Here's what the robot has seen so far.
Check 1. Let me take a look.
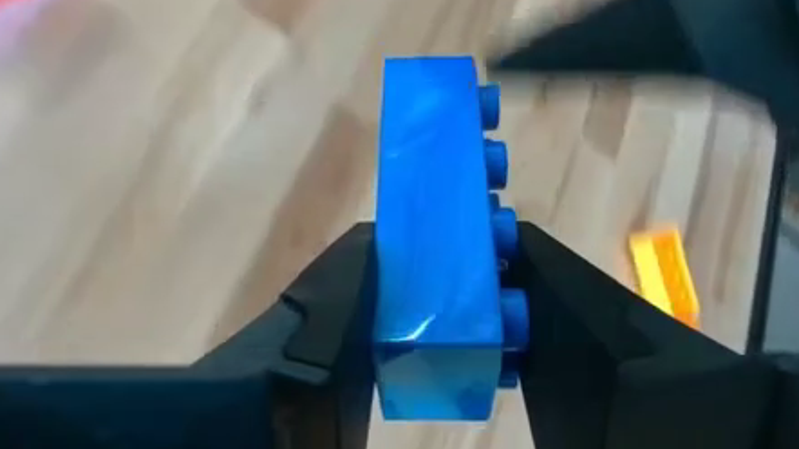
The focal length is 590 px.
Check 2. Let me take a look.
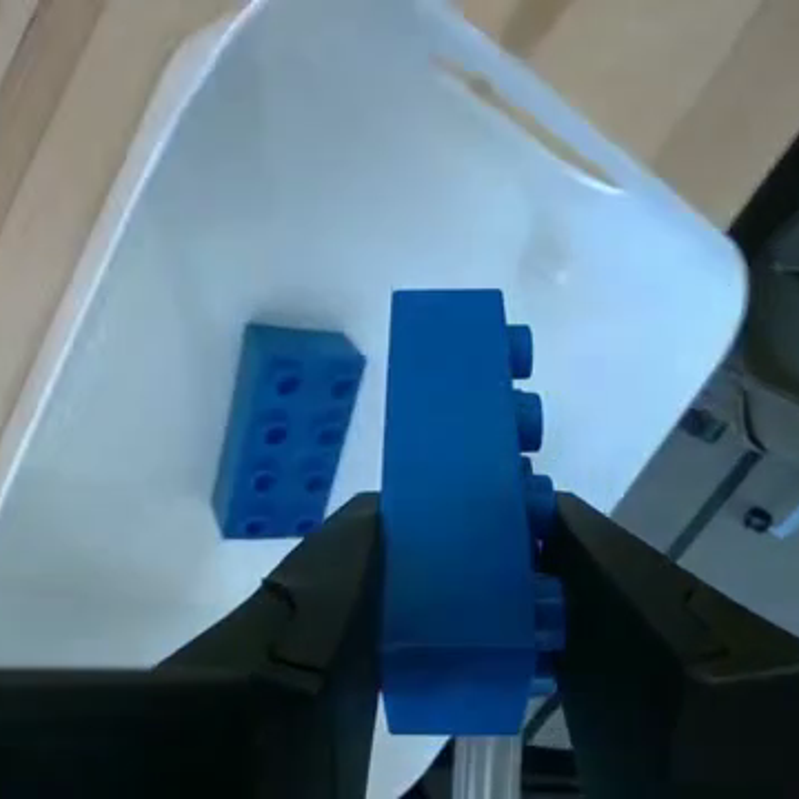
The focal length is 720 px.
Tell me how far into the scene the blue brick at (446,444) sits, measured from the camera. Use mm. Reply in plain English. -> 100 millimetres.
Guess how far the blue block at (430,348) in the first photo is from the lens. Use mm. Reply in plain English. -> Depth: 83 millimetres.
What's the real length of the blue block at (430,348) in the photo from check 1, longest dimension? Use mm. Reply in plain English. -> around 70 millimetres
